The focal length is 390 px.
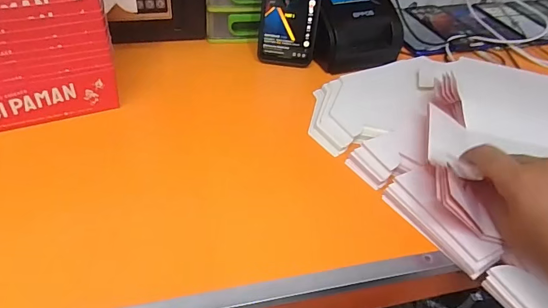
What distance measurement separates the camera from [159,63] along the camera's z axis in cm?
56.4

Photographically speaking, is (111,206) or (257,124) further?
(257,124)

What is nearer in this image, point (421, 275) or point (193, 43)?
point (421, 275)

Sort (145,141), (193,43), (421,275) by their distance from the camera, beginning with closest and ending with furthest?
(421,275)
(145,141)
(193,43)

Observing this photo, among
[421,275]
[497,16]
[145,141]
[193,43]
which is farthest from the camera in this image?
[497,16]

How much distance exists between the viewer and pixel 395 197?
0.406 meters

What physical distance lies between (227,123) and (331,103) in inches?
6.50

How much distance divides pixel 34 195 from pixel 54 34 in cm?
17.7

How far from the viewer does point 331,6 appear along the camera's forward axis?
0.554 metres

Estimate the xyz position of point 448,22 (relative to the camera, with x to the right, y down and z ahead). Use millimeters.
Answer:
(325, -248, 737)

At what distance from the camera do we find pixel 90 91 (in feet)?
1.457

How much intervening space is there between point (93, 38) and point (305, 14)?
0.291m

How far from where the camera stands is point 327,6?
0.553 m

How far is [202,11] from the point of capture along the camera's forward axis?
1.925 ft

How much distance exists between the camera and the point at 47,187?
43.3 cm

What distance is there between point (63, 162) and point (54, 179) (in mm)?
27

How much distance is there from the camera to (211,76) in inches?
23.13

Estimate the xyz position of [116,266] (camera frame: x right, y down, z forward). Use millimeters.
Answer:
(-195, 138, 472)

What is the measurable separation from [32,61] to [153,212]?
0.771 feet

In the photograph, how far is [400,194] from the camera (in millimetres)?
406

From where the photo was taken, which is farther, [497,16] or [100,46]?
[497,16]

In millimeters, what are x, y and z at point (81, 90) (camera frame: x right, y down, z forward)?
(-224, -74, 437)

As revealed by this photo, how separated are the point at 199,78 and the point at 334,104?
21.4 centimetres
